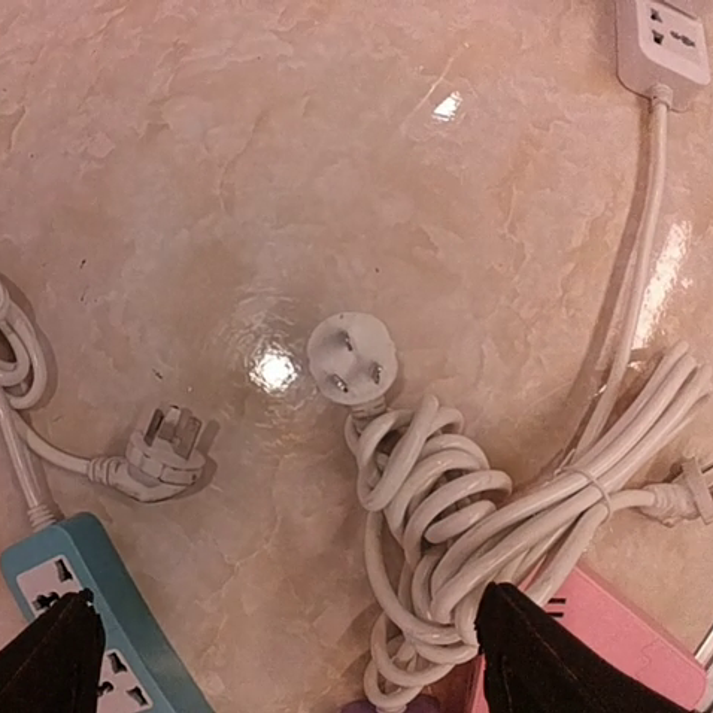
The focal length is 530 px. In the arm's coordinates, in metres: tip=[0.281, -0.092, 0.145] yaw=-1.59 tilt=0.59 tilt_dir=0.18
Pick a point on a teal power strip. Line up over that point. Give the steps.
Teal power strip: pixel (132, 622)
Going straight down, the gripper lands at: (327, 507)
Gap right in the image: about -0.090 m
Gap up in the image: about -0.055 m
Image right, in the arm's axes = (cos(yaw), sin(yaw)) = (cos(-1.59), sin(-1.59)) = (-0.019, -1.000)
Image up, in the arm's axes = (-sin(yaw), cos(yaw)) = (1.000, -0.019)
Move = gap right * image right + gap up * image up = -0.090 * (-0.019, -1.000) + (-0.055) * (1.000, -0.019) = (-0.053, 0.091) m
Goal = tip + move = (0.281, -0.092) + (-0.053, 0.091) = (0.228, -0.001) m
Length of the move = sqrt((-0.053)^2 + 0.091^2) = 0.105 m
Already lined up (within 0.02 m)? 0.105 >= 0.02, so no
